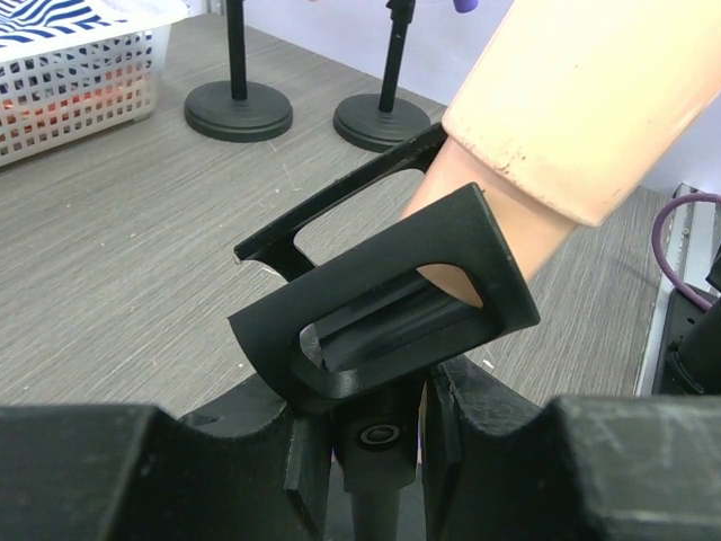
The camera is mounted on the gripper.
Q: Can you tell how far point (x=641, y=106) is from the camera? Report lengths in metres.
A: In camera coordinates, point (x=641, y=106) has a depth of 0.066m.
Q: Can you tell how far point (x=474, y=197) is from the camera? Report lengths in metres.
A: In camera coordinates, point (x=474, y=197) has a depth of 0.071m.
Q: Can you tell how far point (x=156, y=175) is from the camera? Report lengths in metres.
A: In camera coordinates, point (x=156, y=175) has a depth of 0.437m.
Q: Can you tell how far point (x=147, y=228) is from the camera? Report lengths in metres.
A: In camera coordinates, point (x=147, y=228) has a depth of 0.386m.
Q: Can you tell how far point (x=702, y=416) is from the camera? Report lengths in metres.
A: In camera coordinates, point (x=702, y=416) has a depth of 0.033m.
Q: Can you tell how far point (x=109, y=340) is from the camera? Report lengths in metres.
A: In camera coordinates, point (x=109, y=340) has a depth of 0.307m.
